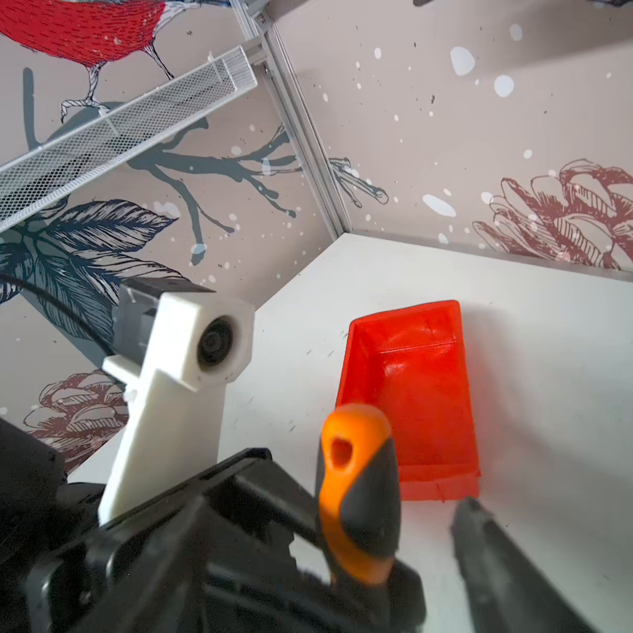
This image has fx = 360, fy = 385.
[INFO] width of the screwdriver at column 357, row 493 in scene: 2.3 cm
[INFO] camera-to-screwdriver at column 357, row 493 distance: 9.4 cm
